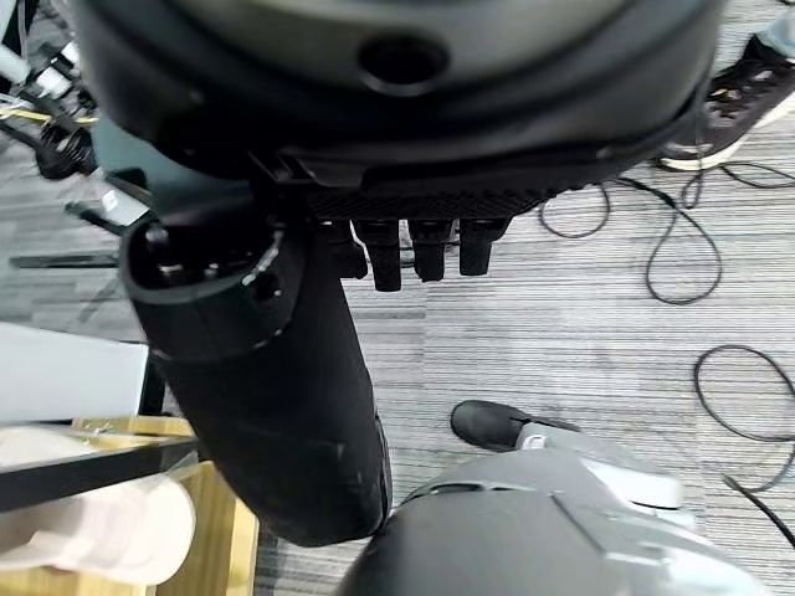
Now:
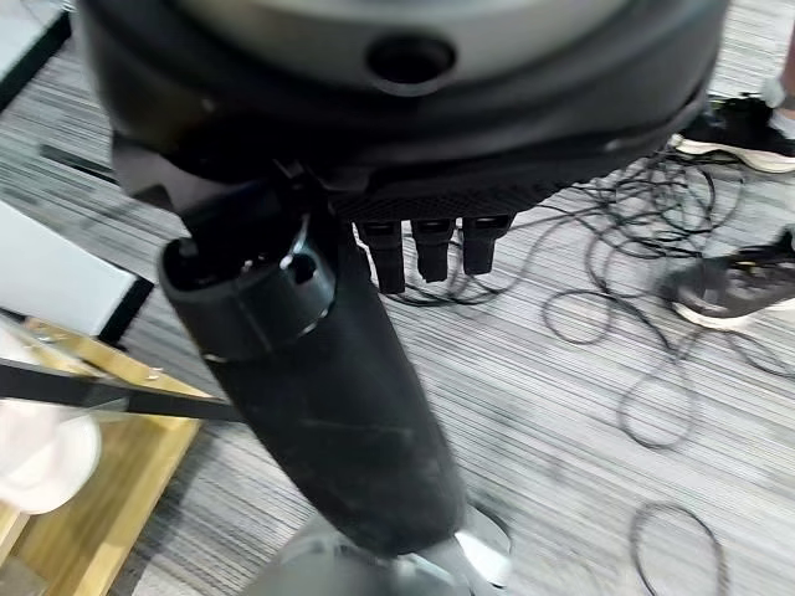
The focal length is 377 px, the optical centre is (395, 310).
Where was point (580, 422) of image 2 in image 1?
[612, 308]
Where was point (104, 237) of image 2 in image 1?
[106, 323]
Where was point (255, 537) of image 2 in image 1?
hidden
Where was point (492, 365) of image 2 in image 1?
[510, 290]
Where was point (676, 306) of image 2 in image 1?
[665, 160]
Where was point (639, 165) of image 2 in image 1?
hidden
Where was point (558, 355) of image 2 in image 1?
[568, 254]
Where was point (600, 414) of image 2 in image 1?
[627, 292]
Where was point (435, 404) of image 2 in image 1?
[468, 347]
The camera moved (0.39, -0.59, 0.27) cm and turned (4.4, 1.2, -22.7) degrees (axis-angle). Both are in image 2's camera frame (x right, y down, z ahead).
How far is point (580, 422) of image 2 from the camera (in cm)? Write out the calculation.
Match in image 1: (612, 308)
Lens distortion: small
With the camera's turn undone = (612, 308) rotated by (-4.4, -1.2, 22.7) degrees = (583, 419)
Shift in x = 583 - 580 = 3 px, too small to triangulate
Depth by eye ≈ 58.6 cm
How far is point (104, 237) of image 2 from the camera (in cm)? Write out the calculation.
Match in image 1: (106, 323)
Lens distortion: small
With the camera's turn undone = (106, 323) rotated by (-4.4, -1.2, 22.7) degrees = (107, 236)
Shift in x = 107 - 104 = 3 px, too small to triangulate
Depth by eye ≈ 79.8 cm
